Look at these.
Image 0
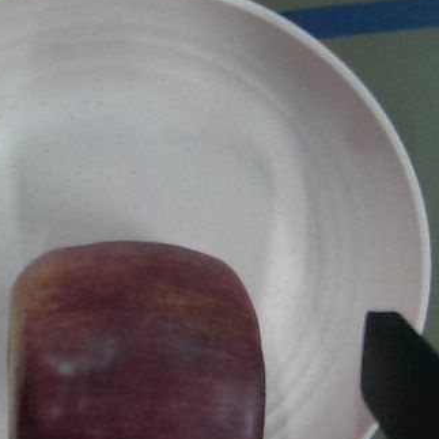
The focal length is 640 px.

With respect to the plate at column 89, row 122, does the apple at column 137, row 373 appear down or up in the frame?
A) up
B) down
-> B) down
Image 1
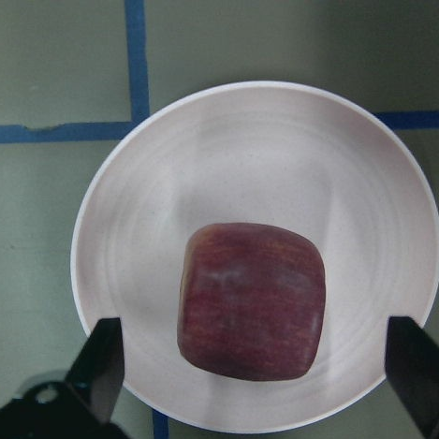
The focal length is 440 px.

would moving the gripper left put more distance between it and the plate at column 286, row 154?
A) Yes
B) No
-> A) Yes
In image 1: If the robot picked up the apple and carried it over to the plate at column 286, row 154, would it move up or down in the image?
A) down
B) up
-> B) up
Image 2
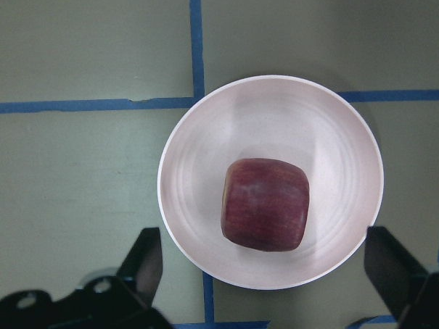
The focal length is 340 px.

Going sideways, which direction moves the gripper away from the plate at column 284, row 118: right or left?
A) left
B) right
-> A) left
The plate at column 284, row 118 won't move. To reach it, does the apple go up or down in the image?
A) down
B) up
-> B) up
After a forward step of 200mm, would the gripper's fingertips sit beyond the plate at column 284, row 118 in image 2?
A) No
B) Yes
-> B) Yes
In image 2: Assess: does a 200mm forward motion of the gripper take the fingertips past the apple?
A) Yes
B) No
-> A) Yes
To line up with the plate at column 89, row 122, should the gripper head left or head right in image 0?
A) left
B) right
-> A) left
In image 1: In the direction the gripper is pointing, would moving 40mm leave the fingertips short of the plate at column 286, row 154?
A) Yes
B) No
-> A) Yes
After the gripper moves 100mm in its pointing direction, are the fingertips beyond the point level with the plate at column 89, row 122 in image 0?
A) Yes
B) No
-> A) Yes
